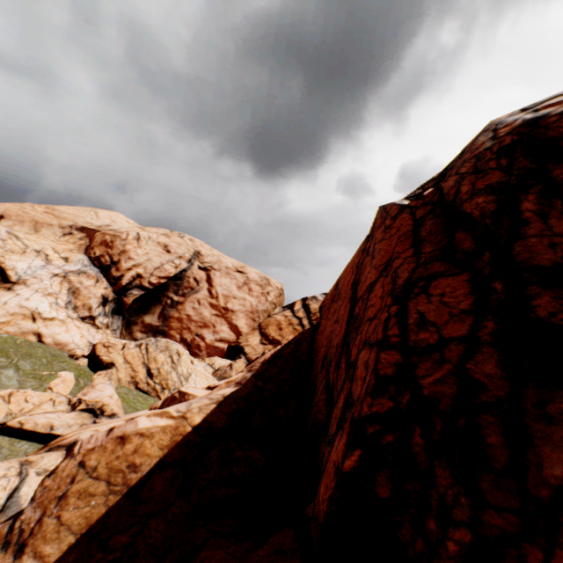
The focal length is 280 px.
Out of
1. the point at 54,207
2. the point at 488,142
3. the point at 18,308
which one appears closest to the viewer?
the point at 488,142

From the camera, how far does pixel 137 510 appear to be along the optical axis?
876 centimetres

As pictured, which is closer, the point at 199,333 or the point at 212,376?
the point at 212,376

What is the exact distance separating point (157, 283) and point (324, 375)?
32207mm

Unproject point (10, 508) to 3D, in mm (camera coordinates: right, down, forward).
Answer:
(-10070, 8438, 10445)

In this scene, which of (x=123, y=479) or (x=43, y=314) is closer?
(x=123, y=479)

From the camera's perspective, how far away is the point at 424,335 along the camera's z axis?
5.46 metres

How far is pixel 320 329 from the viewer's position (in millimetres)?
12914

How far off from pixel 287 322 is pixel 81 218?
34.2 metres

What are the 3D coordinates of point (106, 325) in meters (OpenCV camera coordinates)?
(-20.68, 5.26, 33.34)

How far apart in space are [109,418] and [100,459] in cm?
978

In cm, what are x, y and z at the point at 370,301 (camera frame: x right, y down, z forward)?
(247, 55, 780)

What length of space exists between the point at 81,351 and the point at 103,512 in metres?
22.4

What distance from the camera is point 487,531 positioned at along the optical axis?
140 inches

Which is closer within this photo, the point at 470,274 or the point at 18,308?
the point at 470,274

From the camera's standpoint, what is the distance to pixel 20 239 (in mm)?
30391

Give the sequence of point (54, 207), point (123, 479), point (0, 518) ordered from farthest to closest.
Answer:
point (54, 207) → point (0, 518) → point (123, 479)

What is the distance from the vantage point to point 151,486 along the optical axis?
922 centimetres

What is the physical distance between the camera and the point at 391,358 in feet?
17.9

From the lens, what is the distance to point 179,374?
27.0 m

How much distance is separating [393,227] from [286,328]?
31.2 meters

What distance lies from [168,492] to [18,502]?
22.0 feet

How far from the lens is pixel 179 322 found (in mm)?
38438
